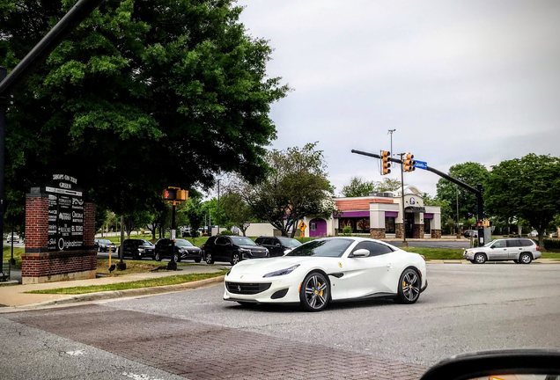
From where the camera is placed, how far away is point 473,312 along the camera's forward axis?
1041 cm

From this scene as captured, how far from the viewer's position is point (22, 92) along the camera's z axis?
60.6 ft

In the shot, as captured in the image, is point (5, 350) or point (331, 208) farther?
point (331, 208)

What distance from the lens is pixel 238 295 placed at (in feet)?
34.1

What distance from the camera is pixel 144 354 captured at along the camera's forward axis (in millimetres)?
6598

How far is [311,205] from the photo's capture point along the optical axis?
50.4m

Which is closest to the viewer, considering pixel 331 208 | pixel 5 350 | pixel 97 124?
pixel 5 350

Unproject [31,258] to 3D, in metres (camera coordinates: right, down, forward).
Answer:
(-7.41, 2.03, 16.11)

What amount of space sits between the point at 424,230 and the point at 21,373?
238 feet

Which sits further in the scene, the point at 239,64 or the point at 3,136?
the point at 239,64

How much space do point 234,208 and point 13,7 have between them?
40.7m

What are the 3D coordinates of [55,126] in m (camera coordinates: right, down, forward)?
(-7.55, -2.15, 18.22)

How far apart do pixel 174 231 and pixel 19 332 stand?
13402 millimetres

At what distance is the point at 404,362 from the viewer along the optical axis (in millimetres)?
6258

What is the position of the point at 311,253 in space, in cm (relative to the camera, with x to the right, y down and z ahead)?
(65, 132, 1122)

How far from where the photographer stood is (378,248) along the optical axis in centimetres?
1170

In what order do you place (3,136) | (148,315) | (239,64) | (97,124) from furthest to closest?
(239,64) → (97,124) → (3,136) → (148,315)

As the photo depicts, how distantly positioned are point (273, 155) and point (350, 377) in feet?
148

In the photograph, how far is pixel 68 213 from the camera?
1766 cm

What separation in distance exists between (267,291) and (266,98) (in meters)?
11.9

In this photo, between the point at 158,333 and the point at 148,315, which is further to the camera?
the point at 148,315

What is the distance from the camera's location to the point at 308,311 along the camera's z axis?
10.2 m

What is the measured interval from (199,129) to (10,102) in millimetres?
7052
